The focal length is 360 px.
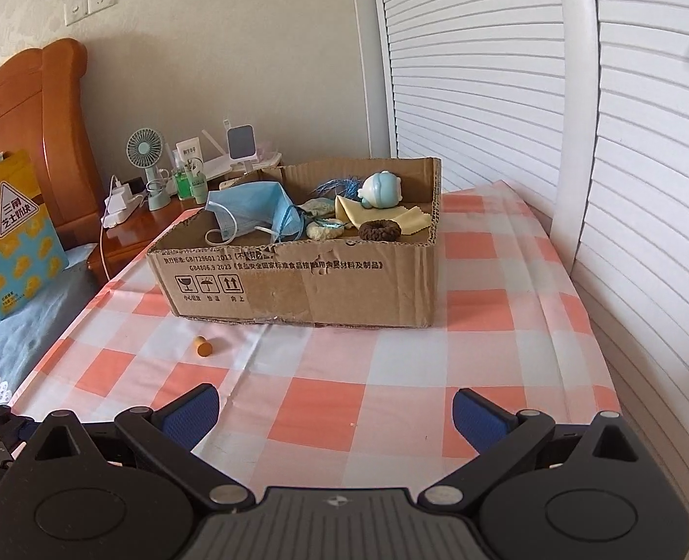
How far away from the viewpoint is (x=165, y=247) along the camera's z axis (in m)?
0.325

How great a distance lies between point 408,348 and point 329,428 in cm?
8.9

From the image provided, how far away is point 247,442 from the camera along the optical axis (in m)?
0.216

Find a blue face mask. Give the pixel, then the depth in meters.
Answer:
(252, 212), 0.415 meters

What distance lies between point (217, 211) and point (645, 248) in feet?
1.460

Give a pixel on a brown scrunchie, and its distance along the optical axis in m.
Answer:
[380, 229], 0.346 m

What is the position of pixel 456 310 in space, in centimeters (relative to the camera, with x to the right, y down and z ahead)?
(9.4, 2.5, 29.7)

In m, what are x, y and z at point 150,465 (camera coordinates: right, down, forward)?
(-0.041, 0.038, 0.061)

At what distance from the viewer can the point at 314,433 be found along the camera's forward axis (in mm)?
219

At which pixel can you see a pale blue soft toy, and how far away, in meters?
[381, 190], 0.431 meters

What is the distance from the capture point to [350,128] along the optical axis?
3.430ft

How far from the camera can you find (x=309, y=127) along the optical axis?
1.022 metres

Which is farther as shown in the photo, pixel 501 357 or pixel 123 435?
pixel 501 357

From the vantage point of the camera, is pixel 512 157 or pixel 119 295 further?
pixel 512 157

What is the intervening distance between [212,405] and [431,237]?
184 millimetres

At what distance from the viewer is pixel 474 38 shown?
48.6 cm

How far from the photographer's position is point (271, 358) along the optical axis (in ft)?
0.923

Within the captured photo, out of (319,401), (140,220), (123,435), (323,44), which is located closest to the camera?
(123,435)

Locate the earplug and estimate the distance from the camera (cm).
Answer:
[204, 346], 29.0 cm

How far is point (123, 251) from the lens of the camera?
66.0 cm

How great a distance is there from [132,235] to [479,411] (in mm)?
814
